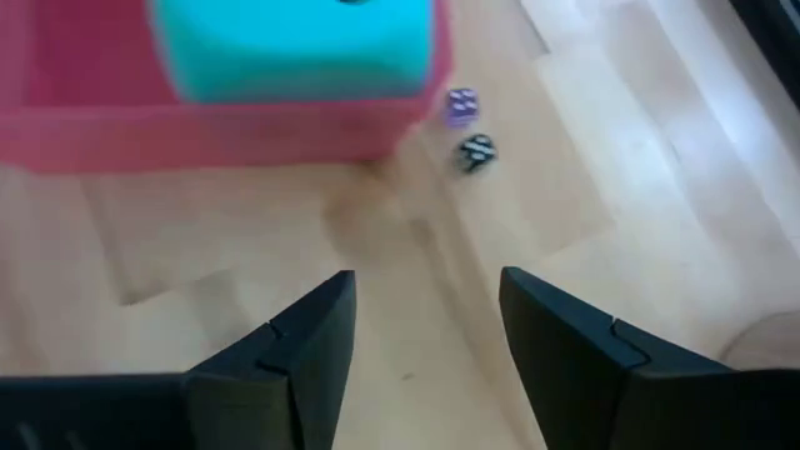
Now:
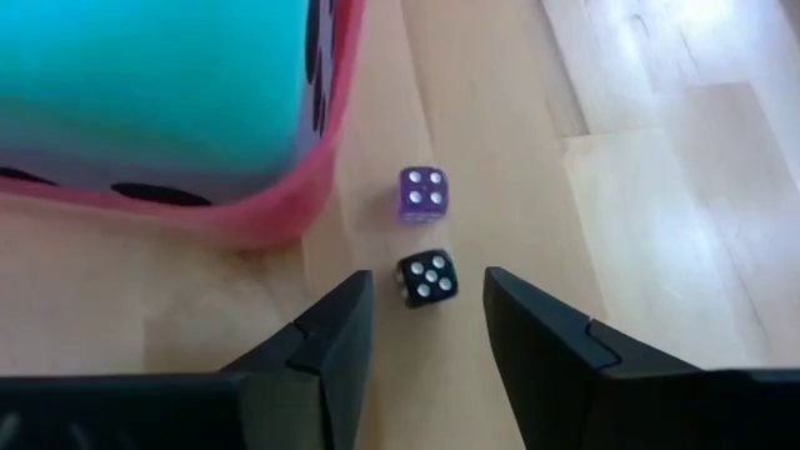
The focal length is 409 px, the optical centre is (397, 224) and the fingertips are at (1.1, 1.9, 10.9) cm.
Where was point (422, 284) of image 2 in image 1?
[473, 153]
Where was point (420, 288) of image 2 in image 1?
[473, 155]
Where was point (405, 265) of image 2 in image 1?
[462, 145]
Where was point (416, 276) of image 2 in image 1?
[469, 149]
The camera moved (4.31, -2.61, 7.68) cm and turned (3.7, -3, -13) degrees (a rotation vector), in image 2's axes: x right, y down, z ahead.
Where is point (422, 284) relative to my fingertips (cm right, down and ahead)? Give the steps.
Same point in image 1: (473, 153)
Lens distortion: small
Without the rotation = (473, 153) rotated by (-3.7, 3, 13) degrees = (506, 200)
Shift in x = 506 - 422 = 84 px
Pixels from centre = 506 - 397 = 109 px
Depth = (focal length * move right - pixels from centre * move ahead) / shift = (409 * 4.31 - 109 * 7.68) / 84 = (1762.79 - 837.12) / 84 = 925.67 / 84 = 11.0 cm
Right of the camera = (x - centre x) * depth / focal length = (422 - 397) * 11.0 / 409 = 0.7 cm
Down from the camera = (y - centre y) * depth / focal length = (284 - 224) * 11.0 / 409 = 1.6 cm
From the fingertips = (right, down, depth) - fingertips = (0.7, 1.6, 11.0) - (1.1, 1.9, 10.9) = (-0.4, -0.3, 0.1) cm
Is that point where the fingertips would close? yes
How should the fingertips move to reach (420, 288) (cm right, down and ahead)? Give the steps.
Same point in image 1: (473, 155)
Lens distortion: small
Without the rotation = (473, 155) rotated by (-3.7, 3, 13) degrees = (505, 202)
Shift in y = 202 - 288 = -86 px
Pixels from centre = 202 - 224 = -22 px
Depth = (focal length * move down - pixels from centre * move ahead) / shift = (409 * (-2.61) - (-22) * 7.68) / (-86) = (-1067.49 - (-168.96)) / (-86) = -898.53 / (-86) = 10.4 cm
Right of the camera = (x - centre x) * depth / focal length = (420 - 397) * 10.4 / 409 = 0.6 cm
Down from the camera = (y - centre y) * depth / focal length = (288 - 224) * 10.4 / 409 = 1.6 cm
From the fingertips = (right, down, depth) - fingertips = (0.6, 1.6, 10.4) - (1.1, 1.9, 10.9) = (-0.5, -0.3, -0.5) cm
Is that point where the fingertips would close? yes
